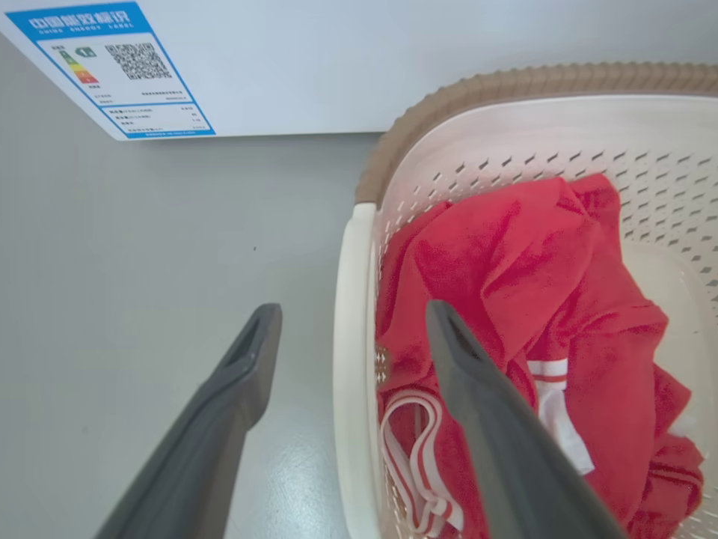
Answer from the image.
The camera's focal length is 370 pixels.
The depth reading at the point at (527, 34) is 20.1 centimeters.
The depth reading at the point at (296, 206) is 29.4 centimeters.
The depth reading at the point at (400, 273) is 20.6 centimeters.
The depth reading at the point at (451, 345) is 8.9 centimeters.
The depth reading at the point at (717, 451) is 24.0 centimeters.
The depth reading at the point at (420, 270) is 20.7 centimeters.
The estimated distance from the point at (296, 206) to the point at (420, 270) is 13.1 centimeters.
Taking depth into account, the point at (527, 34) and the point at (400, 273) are 14.7 centimeters apart.
